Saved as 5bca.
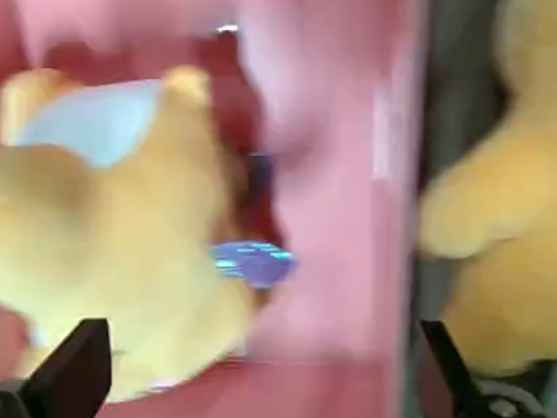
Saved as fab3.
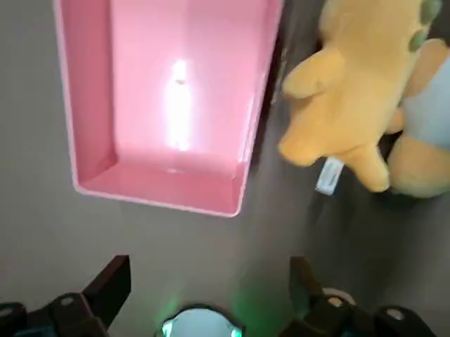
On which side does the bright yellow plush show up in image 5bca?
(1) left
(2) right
(1)
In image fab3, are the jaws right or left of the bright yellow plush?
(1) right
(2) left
(2)
